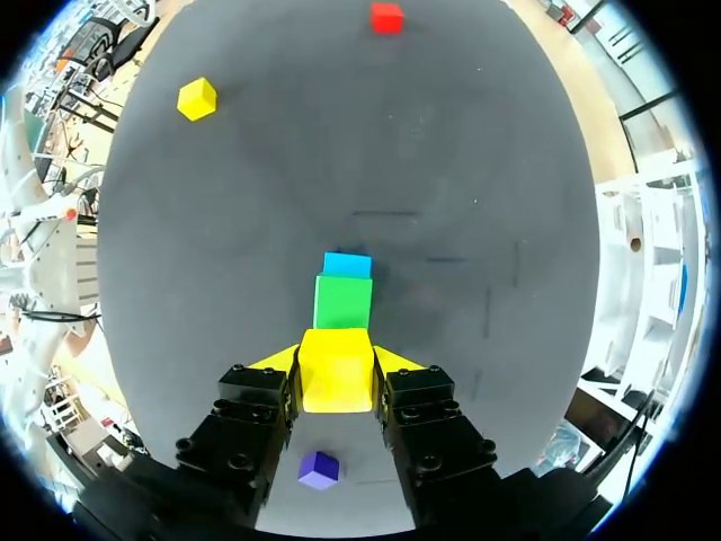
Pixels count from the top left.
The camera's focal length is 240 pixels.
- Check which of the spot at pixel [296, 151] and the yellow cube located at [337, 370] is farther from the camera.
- I think the spot at pixel [296, 151].
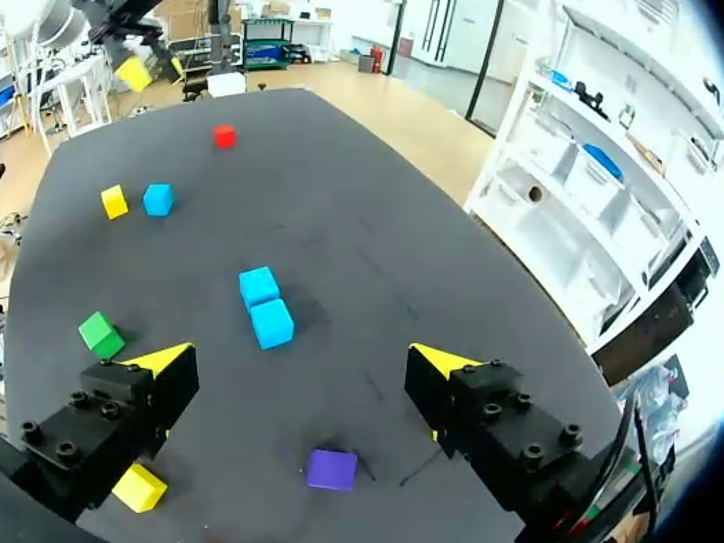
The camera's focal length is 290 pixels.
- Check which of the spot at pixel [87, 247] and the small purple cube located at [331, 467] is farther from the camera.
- I think the spot at pixel [87, 247].
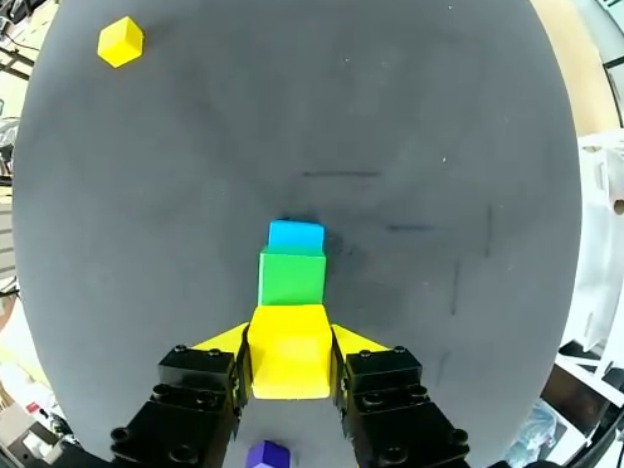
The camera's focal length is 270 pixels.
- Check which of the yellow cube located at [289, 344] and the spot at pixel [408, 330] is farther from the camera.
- I think the spot at pixel [408, 330].
